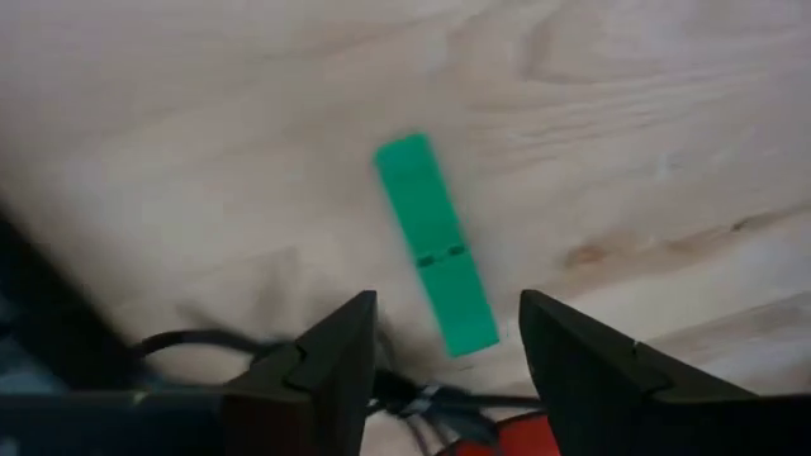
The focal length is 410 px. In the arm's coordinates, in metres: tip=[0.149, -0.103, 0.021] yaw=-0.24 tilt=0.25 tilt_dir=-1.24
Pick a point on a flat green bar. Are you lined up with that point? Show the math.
Flat green bar: pixel (435, 243)
Going straight down, the gripper lands at: (429, 248)
Gap right in the image ≈ 0.002 m
Gap up in the image ≈ 0.001 m
Image right, in the arm's axes = (cos(yaw), sin(yaw)) = (cos(-0.24), sin(-0.24)) = (0.971, -0.238)
Image up, in the arm's axes = (-sin(yaw), cos(yaw)) = (0.238, 0.971)
Move = gap right × image right + gap up × image up = 0.002 × (0.971, -0.238) + 0.001 × (0.238, 0.971) = (0.002, 0.000) m
Target = tip + move = (0.149, -0.103) + (0.002, 0.000) = (0.151, -0.103) m
Length of the move = √(0.002² + 0.000²) = 0.002 m
Lined up (within 0.02 m)? 0.002 < 0.02, so yes
